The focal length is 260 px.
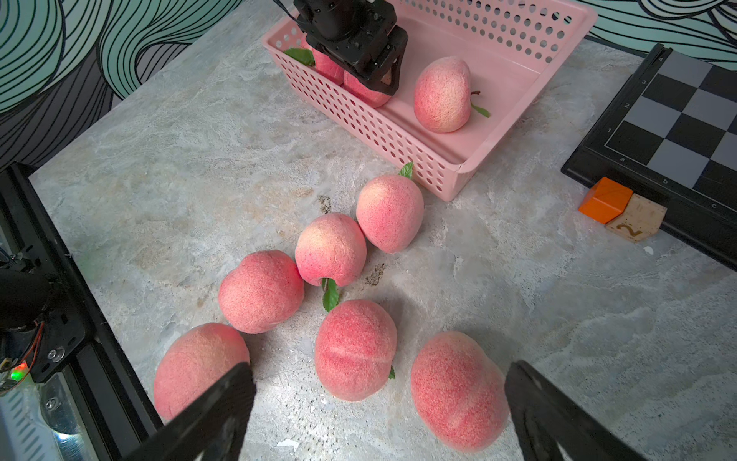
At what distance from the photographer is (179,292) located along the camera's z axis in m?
0.33

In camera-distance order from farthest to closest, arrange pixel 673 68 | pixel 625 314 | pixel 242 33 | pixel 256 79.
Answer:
1. pixel 242 33
2. pixel 256 79
3. pixel 673 68
4. pixel 625 314

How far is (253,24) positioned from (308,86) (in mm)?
305

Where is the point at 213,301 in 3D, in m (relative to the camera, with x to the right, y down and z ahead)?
(-0.196, 0.084, 0.317)

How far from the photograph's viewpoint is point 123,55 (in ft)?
1.66

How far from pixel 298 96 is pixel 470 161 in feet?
1.02

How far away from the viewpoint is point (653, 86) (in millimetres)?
291

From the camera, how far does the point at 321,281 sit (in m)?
0.27

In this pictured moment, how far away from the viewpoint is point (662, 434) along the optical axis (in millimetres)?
219

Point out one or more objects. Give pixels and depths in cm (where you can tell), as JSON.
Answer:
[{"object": "wooden block", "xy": [636, 217], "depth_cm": 25.2}, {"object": "pink basket", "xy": [458, 175], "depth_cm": 25.2}, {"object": "orange cube", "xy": [607, 200], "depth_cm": 26.3}, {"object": "peach", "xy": [364, 89]}]

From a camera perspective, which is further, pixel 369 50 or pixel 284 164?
pixel 284 164

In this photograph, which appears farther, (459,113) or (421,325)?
(459,113)

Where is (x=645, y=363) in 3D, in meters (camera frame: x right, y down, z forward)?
(0.250, 0.116, 0.236)

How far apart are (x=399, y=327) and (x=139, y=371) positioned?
0.31m

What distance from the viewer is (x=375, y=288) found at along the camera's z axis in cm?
29.4

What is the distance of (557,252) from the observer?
0.28 meters

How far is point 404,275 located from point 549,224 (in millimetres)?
170

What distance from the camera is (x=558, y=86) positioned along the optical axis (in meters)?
0.36
